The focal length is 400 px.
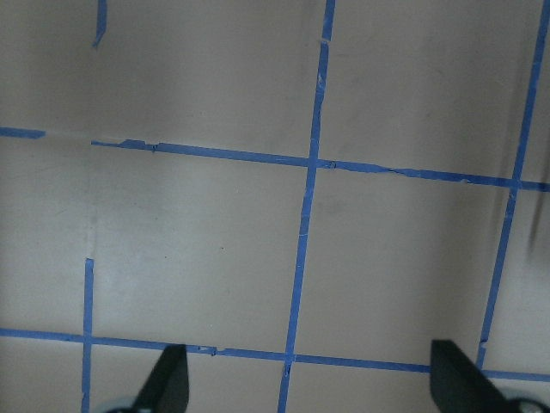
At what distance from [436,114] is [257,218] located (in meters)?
0.237

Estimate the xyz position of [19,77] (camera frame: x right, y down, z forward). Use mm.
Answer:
(-284, -143, 439)

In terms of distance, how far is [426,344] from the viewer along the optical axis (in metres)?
0.498

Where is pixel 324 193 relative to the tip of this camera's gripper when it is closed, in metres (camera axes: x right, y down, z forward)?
(0.044, -0.073, 0.306)

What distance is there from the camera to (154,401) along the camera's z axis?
11.0 cm

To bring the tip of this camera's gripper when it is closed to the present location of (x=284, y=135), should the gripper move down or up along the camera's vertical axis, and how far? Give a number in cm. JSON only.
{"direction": "up", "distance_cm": 13.8}

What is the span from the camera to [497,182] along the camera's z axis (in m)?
0.468

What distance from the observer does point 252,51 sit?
0.440 meters

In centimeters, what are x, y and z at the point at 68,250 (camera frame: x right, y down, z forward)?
(-24.6, 5.2, 47.1)

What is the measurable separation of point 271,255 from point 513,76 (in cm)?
34.3

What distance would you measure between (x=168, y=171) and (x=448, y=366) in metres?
0.386

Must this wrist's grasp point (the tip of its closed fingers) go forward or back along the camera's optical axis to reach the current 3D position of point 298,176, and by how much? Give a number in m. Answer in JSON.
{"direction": "forward", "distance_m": 0.302}

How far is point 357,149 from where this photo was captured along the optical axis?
459mm

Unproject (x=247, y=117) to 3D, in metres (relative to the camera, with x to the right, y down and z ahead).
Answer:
(-0.034, -0.100, 0.451)

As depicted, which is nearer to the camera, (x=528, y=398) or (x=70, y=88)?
(x=70, y=88)

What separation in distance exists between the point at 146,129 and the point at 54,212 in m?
0.146

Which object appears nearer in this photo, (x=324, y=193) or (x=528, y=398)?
(x=324, y=193)

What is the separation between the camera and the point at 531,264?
0.484m

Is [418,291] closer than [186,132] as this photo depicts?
No

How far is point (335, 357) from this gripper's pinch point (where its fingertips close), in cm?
36.8

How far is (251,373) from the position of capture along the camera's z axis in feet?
1.639

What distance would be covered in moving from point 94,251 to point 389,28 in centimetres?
42.2

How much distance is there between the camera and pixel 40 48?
0.435 meters

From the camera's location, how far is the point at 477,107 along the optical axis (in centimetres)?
45.4

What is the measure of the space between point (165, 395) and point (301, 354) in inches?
15.96
